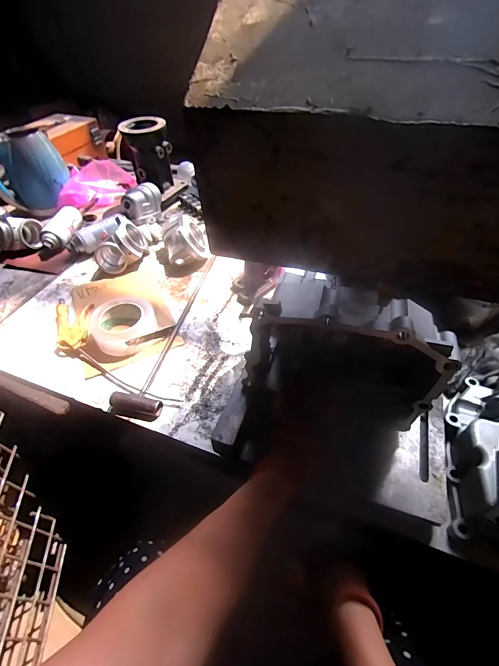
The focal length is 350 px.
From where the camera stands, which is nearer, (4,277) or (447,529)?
(447,529)

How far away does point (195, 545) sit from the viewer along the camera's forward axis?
0.306 metres

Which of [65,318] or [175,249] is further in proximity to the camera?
[175,249]

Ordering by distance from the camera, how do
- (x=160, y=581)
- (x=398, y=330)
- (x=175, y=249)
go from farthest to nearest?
(x=175, y=249) > (x=398, y=330) > (x=160, y=581)

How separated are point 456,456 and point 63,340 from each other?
67.5 centimetres

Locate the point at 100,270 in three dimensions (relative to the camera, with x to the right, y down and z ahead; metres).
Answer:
(-0.363, -0.152, 0.843)

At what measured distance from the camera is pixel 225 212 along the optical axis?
9.83 inches

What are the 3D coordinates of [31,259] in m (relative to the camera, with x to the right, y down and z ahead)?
(-0.556, -0.189, 0.883)

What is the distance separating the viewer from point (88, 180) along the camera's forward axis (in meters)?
1.059

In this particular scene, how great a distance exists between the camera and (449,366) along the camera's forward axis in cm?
37.2

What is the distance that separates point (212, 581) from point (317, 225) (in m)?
0.293

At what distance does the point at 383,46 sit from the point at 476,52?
4.6cm

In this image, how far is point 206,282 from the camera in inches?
30.99

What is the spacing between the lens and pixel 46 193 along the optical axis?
101.5 cm

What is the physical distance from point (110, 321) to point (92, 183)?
603 millimetres

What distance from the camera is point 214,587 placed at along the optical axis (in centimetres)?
28.5

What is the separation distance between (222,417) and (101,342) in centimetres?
30.8

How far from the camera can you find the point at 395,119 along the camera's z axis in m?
0.173

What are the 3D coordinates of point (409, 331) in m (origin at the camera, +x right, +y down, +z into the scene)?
(0.165, -0.002, 0.357)

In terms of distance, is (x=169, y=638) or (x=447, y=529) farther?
(x=447, y=529)

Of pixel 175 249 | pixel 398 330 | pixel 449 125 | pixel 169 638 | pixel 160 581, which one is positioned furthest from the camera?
pixel 175 249

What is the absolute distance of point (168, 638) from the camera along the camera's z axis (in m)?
0.243

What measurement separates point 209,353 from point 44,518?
48.5 cm
